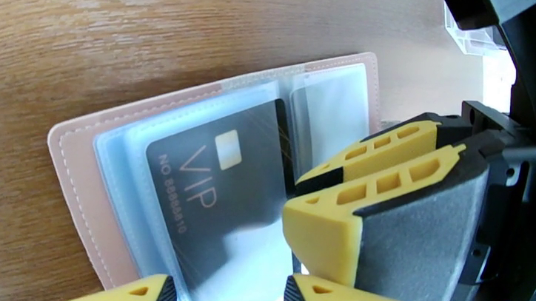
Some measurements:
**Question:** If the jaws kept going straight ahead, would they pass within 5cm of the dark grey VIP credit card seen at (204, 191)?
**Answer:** Yes

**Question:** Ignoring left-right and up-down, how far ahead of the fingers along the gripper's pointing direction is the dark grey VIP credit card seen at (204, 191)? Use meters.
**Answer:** About 0.018m, forward only.

